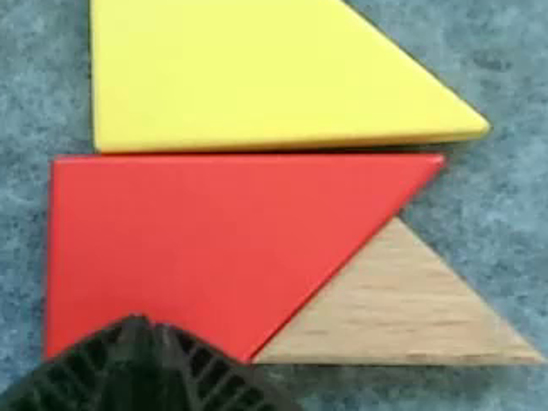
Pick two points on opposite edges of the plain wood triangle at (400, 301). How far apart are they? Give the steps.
Real size ≈ 2.5 cm
Opposite edges: (400, 220), (400, 364)
Size in the image = 364 - 220 = 144 px
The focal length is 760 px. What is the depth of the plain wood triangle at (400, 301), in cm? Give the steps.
Distance = focal length * real size / size in the image = 760 * 2.5 / 144 = 13.2 cm
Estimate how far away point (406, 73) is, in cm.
13.4
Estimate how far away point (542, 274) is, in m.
0.135
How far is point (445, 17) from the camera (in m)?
0.142
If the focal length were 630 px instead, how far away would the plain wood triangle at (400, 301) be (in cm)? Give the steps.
Distance = focal length * real size / size in the image = 630 * 2.5 / 144 = 10.9 cm
